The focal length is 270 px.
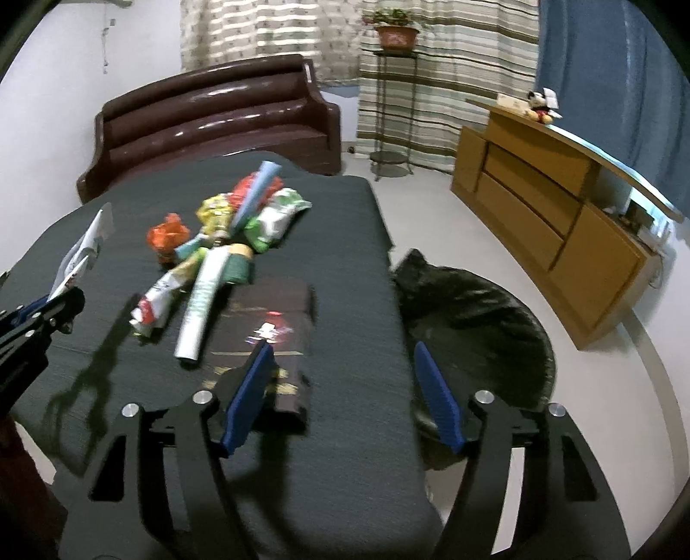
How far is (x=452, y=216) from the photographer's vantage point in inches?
55.84

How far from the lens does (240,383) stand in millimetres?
78

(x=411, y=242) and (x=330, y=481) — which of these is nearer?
(x=330, y=481)

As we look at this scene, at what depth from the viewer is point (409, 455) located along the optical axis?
0.359 feet

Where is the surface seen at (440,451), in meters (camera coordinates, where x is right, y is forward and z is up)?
(0.112, 0.252, -0.205)

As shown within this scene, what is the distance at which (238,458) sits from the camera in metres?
0.103

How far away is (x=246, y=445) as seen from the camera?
0.360ft

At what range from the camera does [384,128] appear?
1815 mm

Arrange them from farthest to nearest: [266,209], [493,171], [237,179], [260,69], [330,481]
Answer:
[260,69] → [493,171] → [237,179] → [266,209] → [330,481]

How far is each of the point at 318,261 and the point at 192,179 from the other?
0.373 m

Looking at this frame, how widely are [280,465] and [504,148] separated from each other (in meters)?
1.388

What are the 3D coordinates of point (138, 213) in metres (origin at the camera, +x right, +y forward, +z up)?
(-0.316, 0.304, 0.099)

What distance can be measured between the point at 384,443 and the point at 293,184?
328 mm

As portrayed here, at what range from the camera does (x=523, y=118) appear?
2.497 feet

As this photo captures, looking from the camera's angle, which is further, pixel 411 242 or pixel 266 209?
pixel 411 242

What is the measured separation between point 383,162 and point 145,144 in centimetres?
179.3

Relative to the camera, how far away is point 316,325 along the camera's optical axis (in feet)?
0.561

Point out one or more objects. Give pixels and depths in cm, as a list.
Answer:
- brown leather sofa (207, 116): 153.7 cm
- wooden cabinet (552, 216): 82.4 cm
- dark maroon packet (267, 328): 13.6 cm
- plant stand (392, 86): 156.4 cm
- black bin bag (478, 319): 35.3 cm
- silver rolled wrapper (202, 306): 15.9 cm
